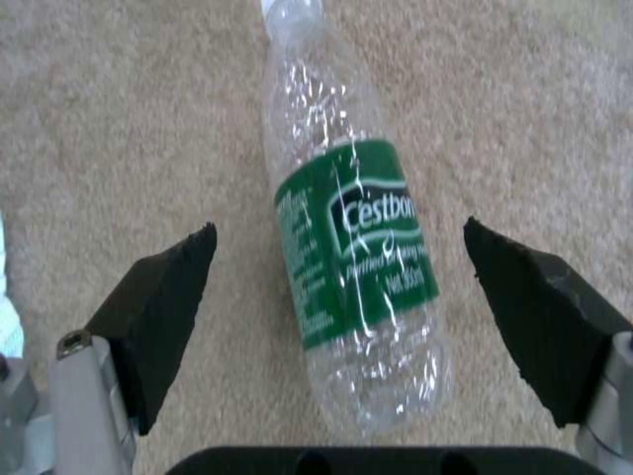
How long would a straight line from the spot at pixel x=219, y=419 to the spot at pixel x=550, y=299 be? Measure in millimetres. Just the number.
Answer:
129
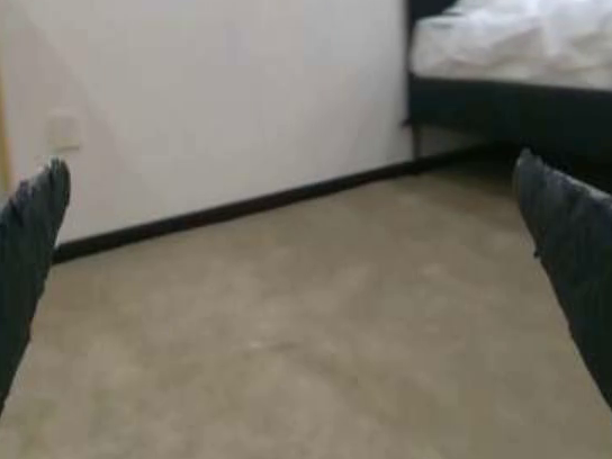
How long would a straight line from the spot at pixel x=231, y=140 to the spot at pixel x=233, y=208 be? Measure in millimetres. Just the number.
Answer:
191
